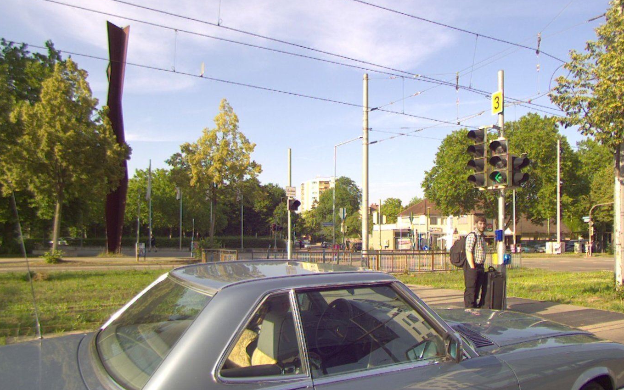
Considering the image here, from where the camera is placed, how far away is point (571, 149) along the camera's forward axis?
58.5m

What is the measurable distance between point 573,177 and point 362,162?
162 ft

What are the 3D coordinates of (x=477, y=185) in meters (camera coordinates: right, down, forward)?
(3.15, -0.17, 8.60)

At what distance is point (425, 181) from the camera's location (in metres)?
58.9

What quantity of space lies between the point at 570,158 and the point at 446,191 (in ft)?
63.0

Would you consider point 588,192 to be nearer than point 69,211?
No

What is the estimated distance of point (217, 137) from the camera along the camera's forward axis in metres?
34.3

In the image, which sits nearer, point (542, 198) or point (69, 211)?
point (69, 211)

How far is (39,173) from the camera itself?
1088 inches

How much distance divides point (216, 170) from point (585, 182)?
56.7m

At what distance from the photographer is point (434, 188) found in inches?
2207

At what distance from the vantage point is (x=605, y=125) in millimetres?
9523

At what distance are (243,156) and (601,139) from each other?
81.7 ft

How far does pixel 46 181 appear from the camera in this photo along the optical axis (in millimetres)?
29539

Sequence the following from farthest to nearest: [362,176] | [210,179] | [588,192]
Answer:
[588,192], [210,179], [362,176]

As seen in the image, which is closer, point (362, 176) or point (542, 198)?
point (362, 176)

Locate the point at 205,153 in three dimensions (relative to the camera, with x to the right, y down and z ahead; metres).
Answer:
(-7.09, -2.61, 30.43)

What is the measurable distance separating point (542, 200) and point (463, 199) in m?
11.1

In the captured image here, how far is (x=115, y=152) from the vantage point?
88.0 feet

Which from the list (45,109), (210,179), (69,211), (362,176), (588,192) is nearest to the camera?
(362,176)

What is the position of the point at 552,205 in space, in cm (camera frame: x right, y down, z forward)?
(2926, 125, 5505)

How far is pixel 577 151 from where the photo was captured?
238ft

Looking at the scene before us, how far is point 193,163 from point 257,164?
4524 mm
